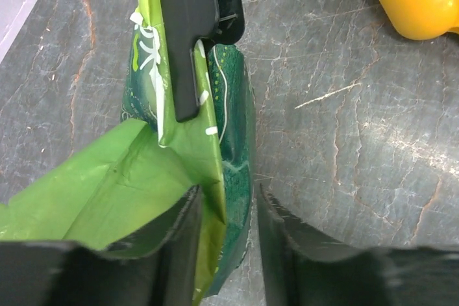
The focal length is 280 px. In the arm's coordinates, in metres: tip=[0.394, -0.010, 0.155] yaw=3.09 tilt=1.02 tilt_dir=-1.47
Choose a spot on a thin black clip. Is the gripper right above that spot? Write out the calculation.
Thin black clip: pixel (195, 22)
Spot straight below the gripper: (229, 191)
Offset right in the image ≈ -0.010 m
Offset up in the image ≈ 0.081 m
Image right, in the arm's axes = (cos(yaw), sin(yaw)) = (cos(3.09), sin(3.09)) = (-0.999, 0.052)
Image up, in the arm's axes = (-sin(yaw), cos(yaw)) = (-0.052, -0.999)
Move = offset right × image right + offset up × image up = -0.010 × (-0.999, 0.052) + 0.081 × (-0.052, -0.999) = (0.006, -0.081) m
Goal = tip + move = (0.394, -0.010) + (0.006, -0.081) = (0.400, -0.091) m
Length of the move = √(0.006² + (-0.081)²) = 0.081 m
Lined up (within 0.02 m)? 0.081 ≥ 0.02, so no
